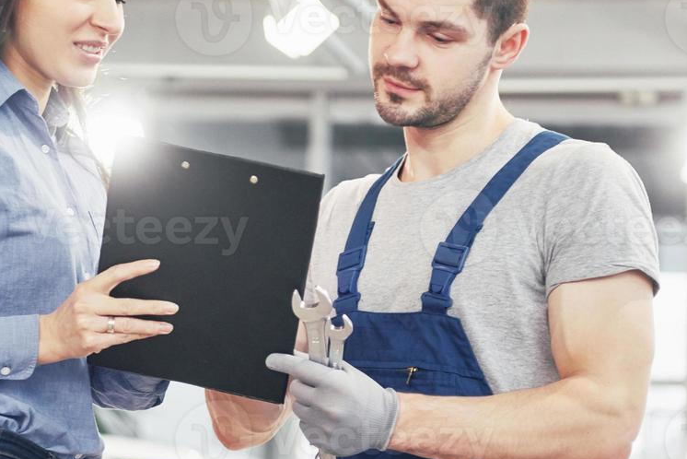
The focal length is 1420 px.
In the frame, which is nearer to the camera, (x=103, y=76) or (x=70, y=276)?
(x=70, y=276)

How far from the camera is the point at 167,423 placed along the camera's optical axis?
26.8 ft

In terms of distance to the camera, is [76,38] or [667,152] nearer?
[76,38]

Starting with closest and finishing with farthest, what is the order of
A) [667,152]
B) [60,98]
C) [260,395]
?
1. [260,395]
2. [60,98]
3. [667,152]

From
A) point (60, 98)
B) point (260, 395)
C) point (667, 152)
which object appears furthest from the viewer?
point (667, 152)

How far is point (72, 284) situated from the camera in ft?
5.66

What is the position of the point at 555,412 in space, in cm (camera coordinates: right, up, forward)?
(24, -21, 164)

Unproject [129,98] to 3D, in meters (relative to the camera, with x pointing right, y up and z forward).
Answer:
(-1.27, 0.78, 8.38)

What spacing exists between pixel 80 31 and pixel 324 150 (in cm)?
653

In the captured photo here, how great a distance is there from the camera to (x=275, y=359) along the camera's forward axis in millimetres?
1589

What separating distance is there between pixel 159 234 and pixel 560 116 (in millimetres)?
6787

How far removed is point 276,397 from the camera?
161cm

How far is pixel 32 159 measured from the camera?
1742mm

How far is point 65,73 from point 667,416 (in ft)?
21.1

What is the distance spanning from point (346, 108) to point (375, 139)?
27 cm

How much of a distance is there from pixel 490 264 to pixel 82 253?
0.51 m

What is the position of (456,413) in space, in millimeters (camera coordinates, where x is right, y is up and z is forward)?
(131, -214, 1653)

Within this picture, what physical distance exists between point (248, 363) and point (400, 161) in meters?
0.56

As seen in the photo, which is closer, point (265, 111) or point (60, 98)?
point (60, 98)

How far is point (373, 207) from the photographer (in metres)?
1.99

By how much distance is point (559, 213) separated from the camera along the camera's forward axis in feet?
5.72

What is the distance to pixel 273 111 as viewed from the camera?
843cm

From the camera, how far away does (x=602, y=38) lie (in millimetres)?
8187
